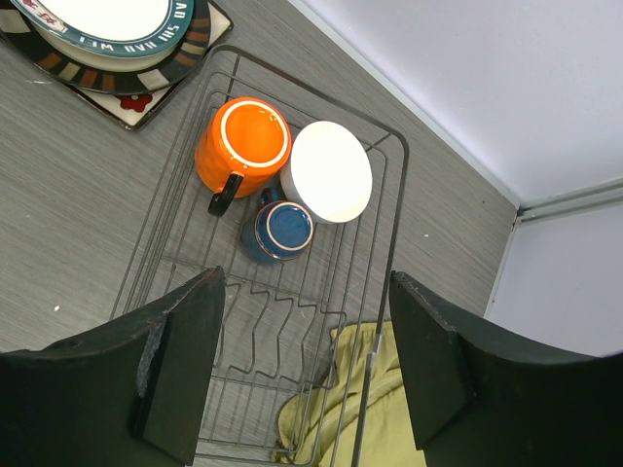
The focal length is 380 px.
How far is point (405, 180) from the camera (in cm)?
58.3
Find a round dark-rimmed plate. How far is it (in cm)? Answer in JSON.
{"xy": [18, 29], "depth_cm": 37.1}
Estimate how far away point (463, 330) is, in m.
0.086
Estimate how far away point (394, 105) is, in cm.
61.6
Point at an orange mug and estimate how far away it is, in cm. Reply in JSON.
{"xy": [245, 145], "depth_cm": 37.2}
